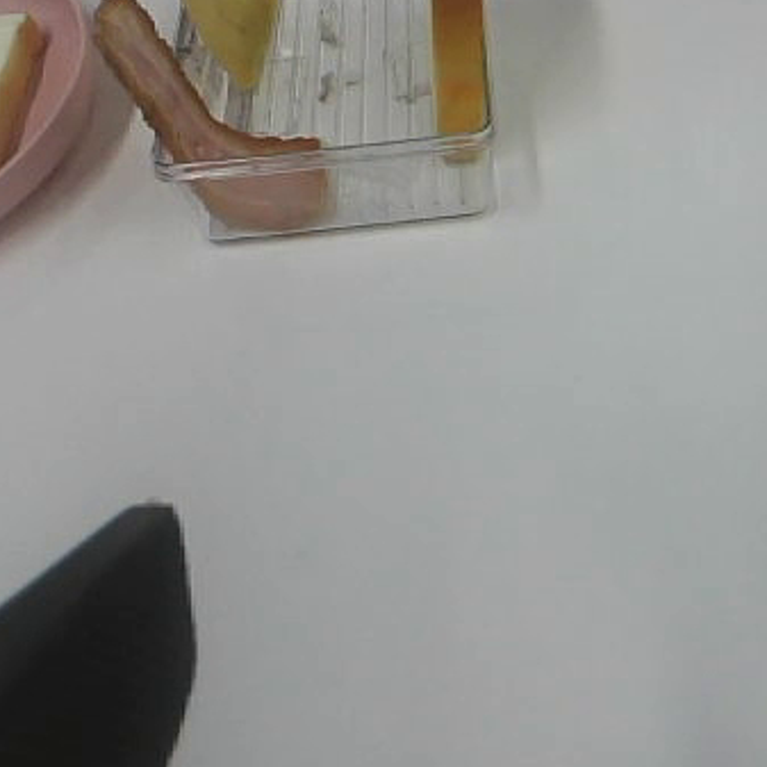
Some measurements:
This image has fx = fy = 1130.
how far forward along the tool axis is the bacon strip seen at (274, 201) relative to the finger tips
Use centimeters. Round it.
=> 34 centimeters in the pointing direction.
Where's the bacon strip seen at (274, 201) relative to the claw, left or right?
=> The answer is left.
